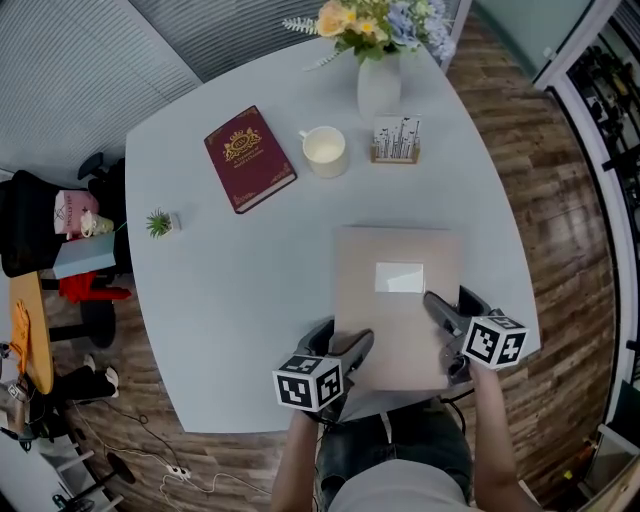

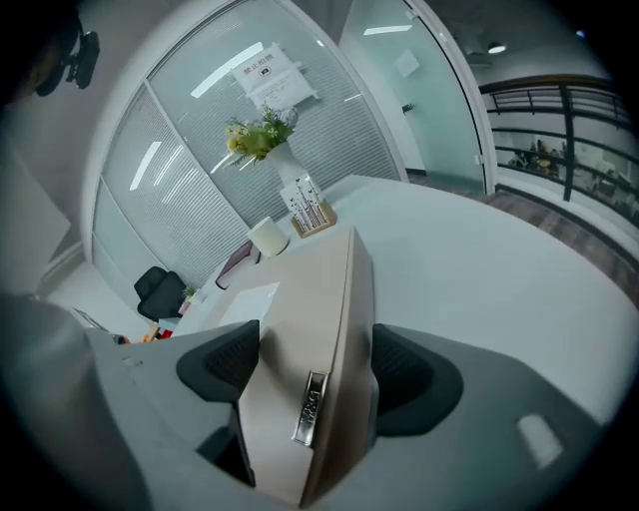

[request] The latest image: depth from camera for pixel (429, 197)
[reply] 8.2 inches
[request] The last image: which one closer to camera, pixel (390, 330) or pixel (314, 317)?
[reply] pixel (390, 330)
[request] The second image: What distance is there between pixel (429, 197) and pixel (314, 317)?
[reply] 10.1 inches
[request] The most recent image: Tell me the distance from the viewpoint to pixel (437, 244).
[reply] 5.5 inches
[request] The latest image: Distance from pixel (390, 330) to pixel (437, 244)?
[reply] 5.0 inches
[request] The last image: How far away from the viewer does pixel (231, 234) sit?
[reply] 39.7 inches
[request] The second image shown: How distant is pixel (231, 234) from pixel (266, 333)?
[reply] 43.6 inches
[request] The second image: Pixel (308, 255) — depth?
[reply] 5.1 inches
